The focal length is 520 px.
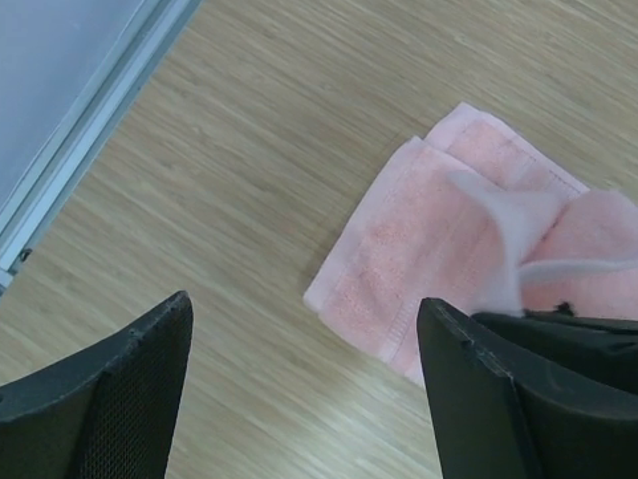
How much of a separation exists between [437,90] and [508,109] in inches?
2.13

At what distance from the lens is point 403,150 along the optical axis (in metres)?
0.379

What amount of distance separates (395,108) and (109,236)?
23.0 centimetres

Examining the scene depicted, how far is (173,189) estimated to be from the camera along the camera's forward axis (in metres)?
0.381

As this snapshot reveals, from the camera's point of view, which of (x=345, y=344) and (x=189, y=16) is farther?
(x=189, y=16)

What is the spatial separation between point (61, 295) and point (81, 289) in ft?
0.049

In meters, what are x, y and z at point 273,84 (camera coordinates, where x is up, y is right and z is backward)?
(0.115, -0.034, -0.389)

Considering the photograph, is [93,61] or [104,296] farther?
[93,61]

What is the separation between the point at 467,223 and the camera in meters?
0.372

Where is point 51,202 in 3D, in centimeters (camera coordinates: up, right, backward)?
(2.9, -20.7, -40.1)

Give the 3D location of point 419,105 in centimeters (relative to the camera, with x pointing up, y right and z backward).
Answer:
(9.8, 7.4, -38.4)

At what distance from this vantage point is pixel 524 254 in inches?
14.05

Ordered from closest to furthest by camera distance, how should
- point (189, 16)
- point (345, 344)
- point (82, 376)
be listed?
point (82, 376) → point (345, 344) → point (189, 16)

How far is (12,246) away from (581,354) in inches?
15.69

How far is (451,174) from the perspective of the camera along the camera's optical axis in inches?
14.72

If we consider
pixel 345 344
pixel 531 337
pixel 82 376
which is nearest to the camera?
pixel 82 376

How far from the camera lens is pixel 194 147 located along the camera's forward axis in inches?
15.14

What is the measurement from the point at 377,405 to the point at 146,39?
1.074ft

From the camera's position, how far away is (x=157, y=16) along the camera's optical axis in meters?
0.408

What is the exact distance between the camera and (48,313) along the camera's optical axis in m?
0.374

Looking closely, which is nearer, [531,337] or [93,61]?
[531,337]

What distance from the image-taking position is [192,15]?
397 millimetres

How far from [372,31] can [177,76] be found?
150 millimetres
